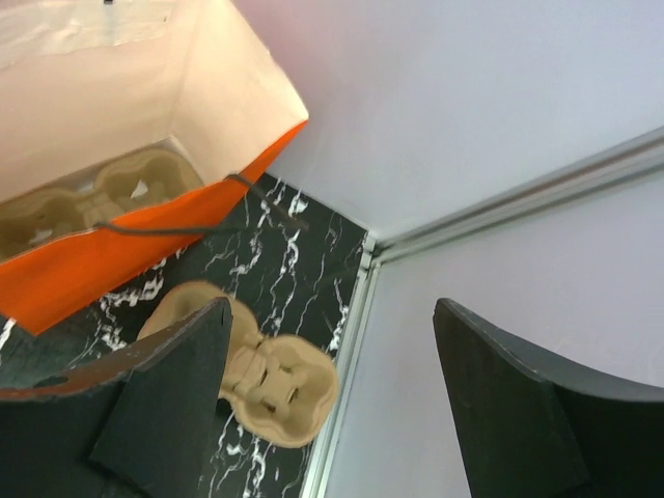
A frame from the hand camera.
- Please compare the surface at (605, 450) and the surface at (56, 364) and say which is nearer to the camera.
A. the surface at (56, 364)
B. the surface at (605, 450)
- B
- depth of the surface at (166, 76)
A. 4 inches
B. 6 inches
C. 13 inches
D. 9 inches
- C
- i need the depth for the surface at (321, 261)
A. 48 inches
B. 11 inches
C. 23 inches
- C
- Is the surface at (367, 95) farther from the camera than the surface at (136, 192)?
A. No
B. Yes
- A
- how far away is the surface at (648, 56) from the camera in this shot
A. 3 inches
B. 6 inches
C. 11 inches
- C
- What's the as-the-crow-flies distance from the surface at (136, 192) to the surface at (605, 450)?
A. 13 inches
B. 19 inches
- B
